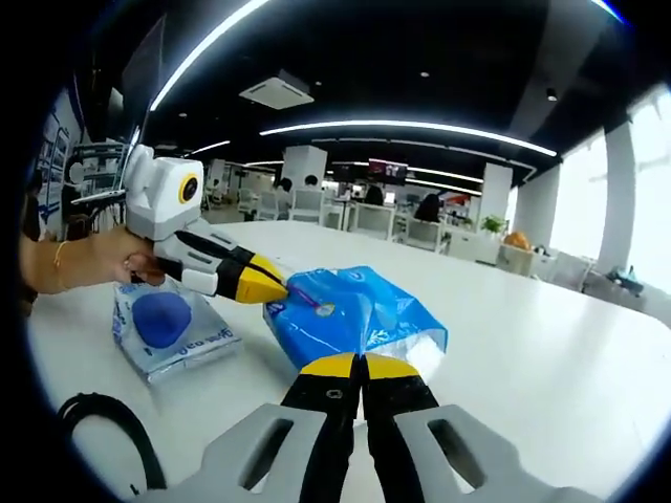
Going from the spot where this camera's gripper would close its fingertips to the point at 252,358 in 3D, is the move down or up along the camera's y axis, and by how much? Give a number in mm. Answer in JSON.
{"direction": "down", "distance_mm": 46}

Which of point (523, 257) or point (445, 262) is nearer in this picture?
point (445, 262)

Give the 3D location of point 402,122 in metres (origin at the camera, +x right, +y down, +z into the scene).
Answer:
(0.826, -2.429, 3.492)

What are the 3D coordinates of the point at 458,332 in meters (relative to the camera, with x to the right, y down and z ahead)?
(0.152, 0.116, 0.293)

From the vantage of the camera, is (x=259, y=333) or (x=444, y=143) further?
(x=444, y=143)

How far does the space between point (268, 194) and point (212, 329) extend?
376.6 cm

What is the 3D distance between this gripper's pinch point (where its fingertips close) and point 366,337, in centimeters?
1.9

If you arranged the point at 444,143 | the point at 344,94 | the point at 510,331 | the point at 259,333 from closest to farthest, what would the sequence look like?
the point at 259,333 < the point at 510,331 < the point at 344,94 < the point at 444,143

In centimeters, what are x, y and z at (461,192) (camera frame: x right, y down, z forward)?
(244.2, -146.0, 463.9)

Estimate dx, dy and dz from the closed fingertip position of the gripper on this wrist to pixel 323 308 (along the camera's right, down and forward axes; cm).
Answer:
(-3.8, -1.3, 4.4)

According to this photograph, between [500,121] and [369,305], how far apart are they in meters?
4.034

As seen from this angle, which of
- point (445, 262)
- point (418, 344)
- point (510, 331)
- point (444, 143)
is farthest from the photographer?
point (444, 143)

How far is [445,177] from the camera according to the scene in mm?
4705

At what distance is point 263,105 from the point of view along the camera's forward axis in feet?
10.662

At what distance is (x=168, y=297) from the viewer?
20.0 centimetres

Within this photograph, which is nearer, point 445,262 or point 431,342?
point 431,342

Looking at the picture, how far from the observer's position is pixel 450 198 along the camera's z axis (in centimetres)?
472.6

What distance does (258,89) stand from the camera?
245.6cm

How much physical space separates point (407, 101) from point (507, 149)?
94.90 inches

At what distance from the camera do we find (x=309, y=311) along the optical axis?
173 millimetres

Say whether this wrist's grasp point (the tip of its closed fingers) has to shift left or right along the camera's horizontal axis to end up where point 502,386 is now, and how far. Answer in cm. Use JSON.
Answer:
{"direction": "right", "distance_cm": 15.1}

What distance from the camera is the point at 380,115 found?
3.501 meters

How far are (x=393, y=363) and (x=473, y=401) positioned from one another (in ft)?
0.473

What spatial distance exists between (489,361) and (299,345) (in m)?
0.234

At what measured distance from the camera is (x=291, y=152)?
471.3 cm

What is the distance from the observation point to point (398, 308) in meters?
0.174

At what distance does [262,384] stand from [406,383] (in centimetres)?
14.0
